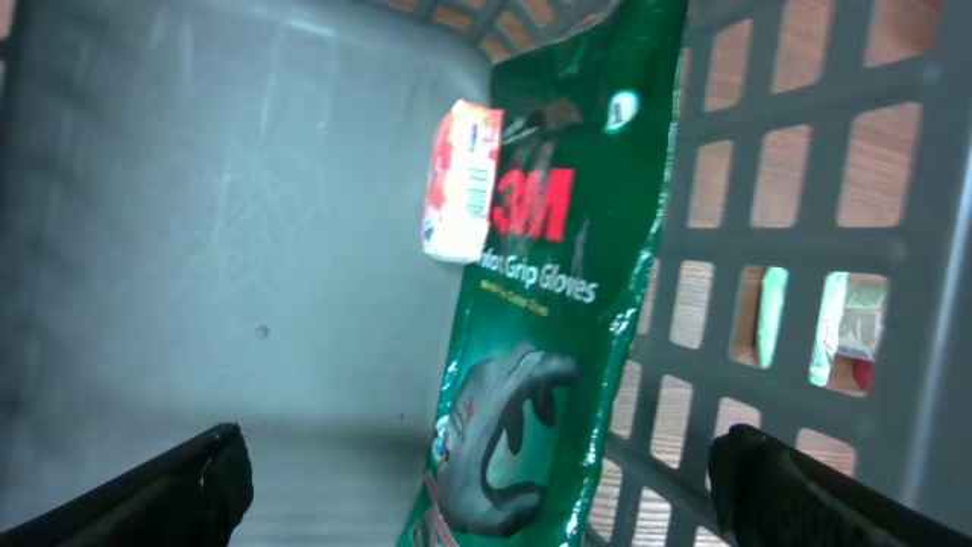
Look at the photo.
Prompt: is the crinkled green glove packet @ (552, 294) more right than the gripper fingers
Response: yes

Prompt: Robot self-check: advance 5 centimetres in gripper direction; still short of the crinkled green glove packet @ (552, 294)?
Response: yes

